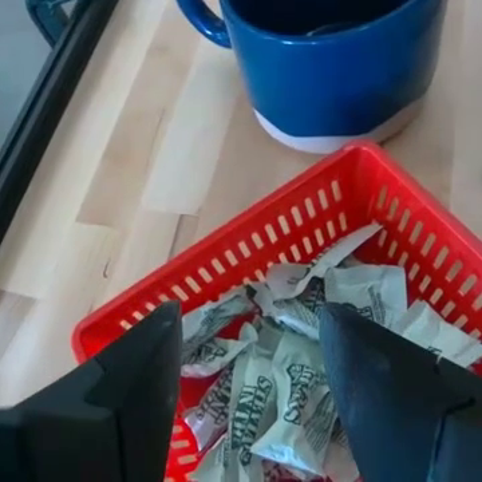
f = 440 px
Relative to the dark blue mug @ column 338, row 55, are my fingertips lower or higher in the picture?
Lower
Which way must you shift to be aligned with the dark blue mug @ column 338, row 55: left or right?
Right
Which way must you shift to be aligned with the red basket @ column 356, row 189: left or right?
Right
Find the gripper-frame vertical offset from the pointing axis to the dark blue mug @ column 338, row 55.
Up 6.8 centimetres
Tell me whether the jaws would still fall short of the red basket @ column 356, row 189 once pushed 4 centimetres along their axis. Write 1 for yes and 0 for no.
1
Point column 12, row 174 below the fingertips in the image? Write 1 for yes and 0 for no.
0
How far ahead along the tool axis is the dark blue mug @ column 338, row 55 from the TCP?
10.3 centimetres
